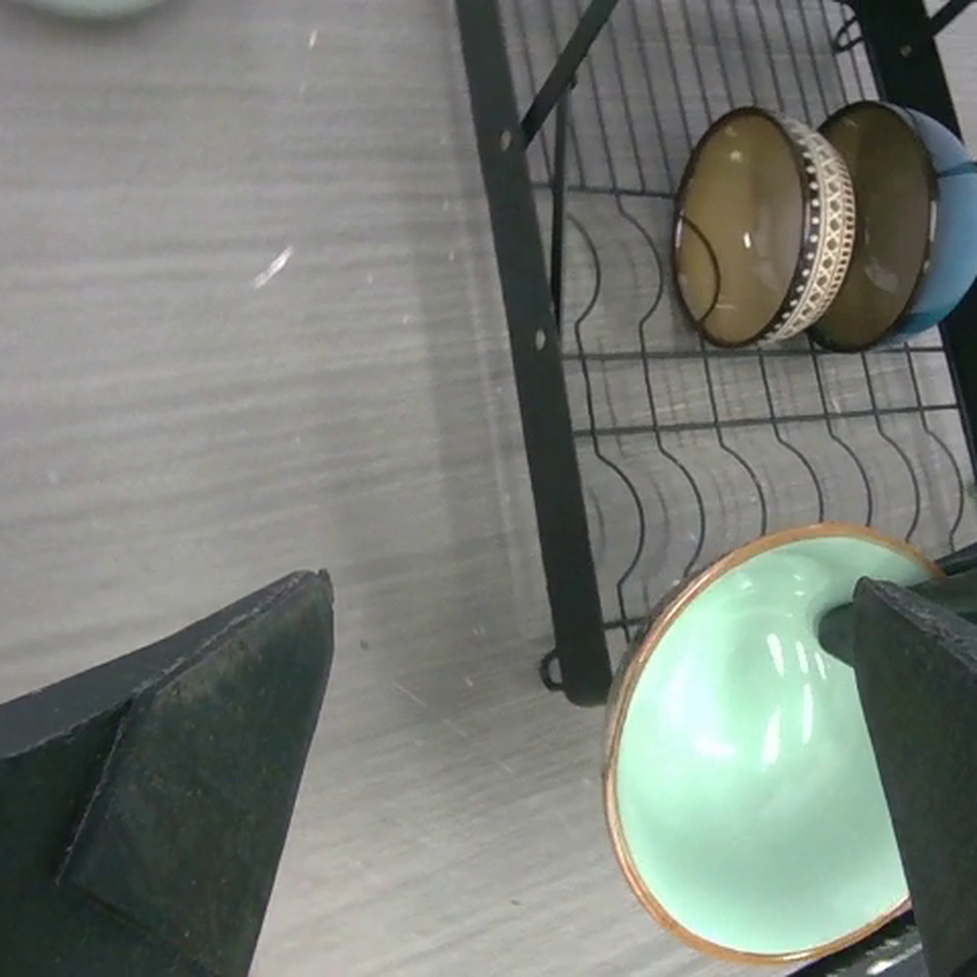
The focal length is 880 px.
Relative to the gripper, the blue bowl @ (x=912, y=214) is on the right.
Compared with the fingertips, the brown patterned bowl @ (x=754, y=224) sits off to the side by 79 millimetres to the right.
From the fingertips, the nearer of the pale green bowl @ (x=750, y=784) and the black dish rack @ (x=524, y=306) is the pale green bowl.
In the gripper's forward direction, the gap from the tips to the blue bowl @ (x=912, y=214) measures 272 millimetres.
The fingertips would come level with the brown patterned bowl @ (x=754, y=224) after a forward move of 307 millimetres.
